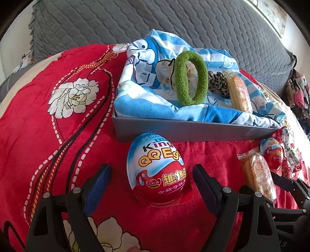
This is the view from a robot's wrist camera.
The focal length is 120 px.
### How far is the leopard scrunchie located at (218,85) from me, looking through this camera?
roughly 7.9 inches

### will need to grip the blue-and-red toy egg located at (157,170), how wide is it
roughly 1.9 inches

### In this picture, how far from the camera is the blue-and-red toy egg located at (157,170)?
roughly 3.2 inches

